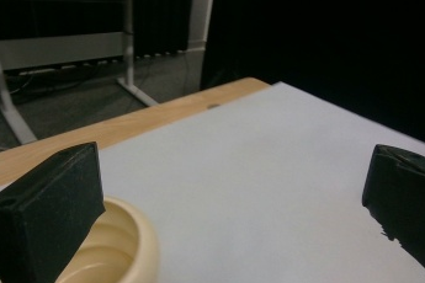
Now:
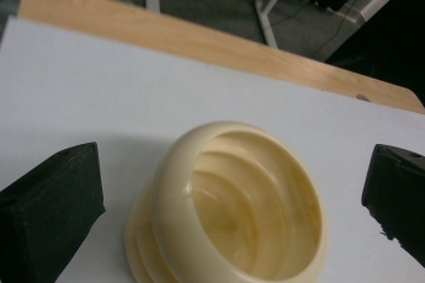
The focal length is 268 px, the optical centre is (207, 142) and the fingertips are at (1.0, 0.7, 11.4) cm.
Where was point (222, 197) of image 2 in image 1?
[110, 260]
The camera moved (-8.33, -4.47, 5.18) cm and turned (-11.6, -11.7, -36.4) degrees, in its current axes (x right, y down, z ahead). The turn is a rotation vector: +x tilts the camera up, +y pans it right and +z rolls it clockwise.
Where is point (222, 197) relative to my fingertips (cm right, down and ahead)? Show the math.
Same point in image 1: (110, 260)
Lens distortion: small
Corrected for the turn = (110, 260) rotated by (11.6, 11.7, 36.4) degrees = (139, 143)
Shift in x = 139 - 222 = -83 px
Pixels from centre = 139 - 207 = -68 px
Depth = (focal length × move right - pixels from centre × move ahead) / shift = (268 × (-8.33) - (-68) × 5.18) / (-83) = (-2232.44 - (-352.24)) / (-83) = -1880.2 / (-83) = 22.7 cm
Right of the camera = (x - centre x) × depth / focal length = (222 - 207) × 22.7 / 268 = 1.3 cm
Down from the camera = (y - centre y) × depth / focal length = (197 - 142) × 22.7 / 268 = 4.7 cm
From the fingertips = (right, down, depth) - fingertips = (1.3, 4.7, 22.7) - (1.0, 0.7, 11.4) = (0.3, 4.0, 11.3) cm
Is that point where the fingertips would close? no
